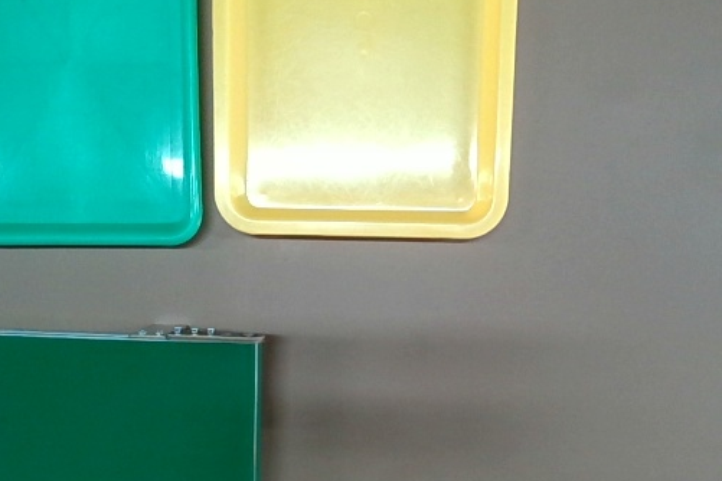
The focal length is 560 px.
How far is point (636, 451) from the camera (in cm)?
55.1
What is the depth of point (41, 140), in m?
0.525
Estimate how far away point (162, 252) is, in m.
0.535
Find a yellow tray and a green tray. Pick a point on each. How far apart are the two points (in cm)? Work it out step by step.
Yellow tray: at (363, 69), depth ≈ 51.2 cm
Green tray: at (59, 77), depth ≈ 51.8 cm
Offset in the image plane ≈ 28.5 cm
Depth offset = 51.8 − 51.2 = 0.6 cm
Total distance = √(offset in the image plane² + depth offset²) = √(28.5² + 0.6²) = 28.5 cm
